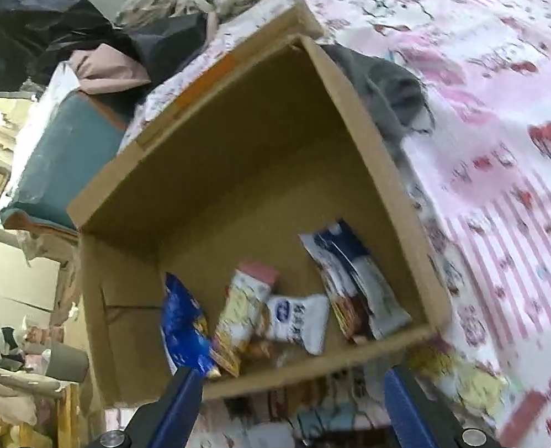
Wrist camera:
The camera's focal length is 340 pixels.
**What's the 3D distance the spot at pixel column 173, row 82 to the spot at pixel column 464, row 278? A rough figure will do.**
829 millimeters

**In this image, is the spot at pixel column 531, row 252 over 100 millimeters away from the camera?**
yep

**depth of the spot at pixel column 206, row 368
A rough figure will do.**
277 millimeters

**Report the depth value at the spot at pixel column 381, row 261. A rough figure will do.**
231 millimeters

**Distance of the spot at pixel column 57, row 281 relative to the spot at pixel column 206, row 368? A rough figure will do.**
2823 millimeters

**Judging from the image, how far is the spot at pixel column 381, row 261 from the spot at pixel column 531, row 252? A rough figure will do.**
106 millimeters

